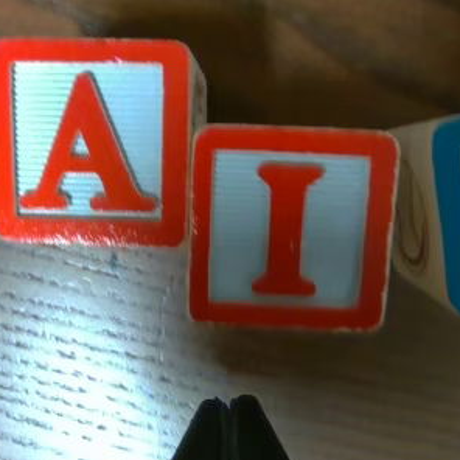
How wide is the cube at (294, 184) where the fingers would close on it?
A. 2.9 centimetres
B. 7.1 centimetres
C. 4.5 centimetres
A

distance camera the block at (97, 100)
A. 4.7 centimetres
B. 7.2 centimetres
B

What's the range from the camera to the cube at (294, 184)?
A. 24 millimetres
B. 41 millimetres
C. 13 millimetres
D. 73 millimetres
D

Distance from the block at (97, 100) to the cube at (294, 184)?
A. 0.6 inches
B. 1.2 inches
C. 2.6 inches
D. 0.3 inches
B

